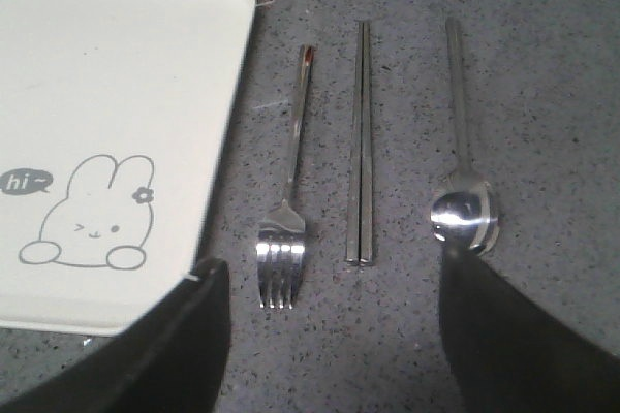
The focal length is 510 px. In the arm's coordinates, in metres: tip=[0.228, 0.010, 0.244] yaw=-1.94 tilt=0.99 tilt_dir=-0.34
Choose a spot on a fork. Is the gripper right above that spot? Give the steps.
Fork: pixel (281, 236)
Spot straight below the gripper: (355, 408)
Gap right in the picture ≈ -0.035 m
Gap up in the picture ≈ 0.080 m
Picture right, in the arm's axes = (cos(yaw), sin(yaw)) = (cos(-1.94), sin(-1.94)) = (-0.361, -0.933)
Picture up, in the arm's axes = (-sin(yaw), cos(yaw)) = (0.933, -0.361)
Move = gap right × picture right + gap up × picture up = -0.035 × (-0.361, -0.933) + 0.080 × (0.933, -0.361) = (0.087, 0.004) m
New position = tip + move = (0.228, 0.010) + (0.087, 0.004) = (0.315, 0.014) m
Distance to move = √(0.087² + 0.004²) = 0.087 m
Lined up (within 0.02 m)? 0.087 ≥ 0.02, so no
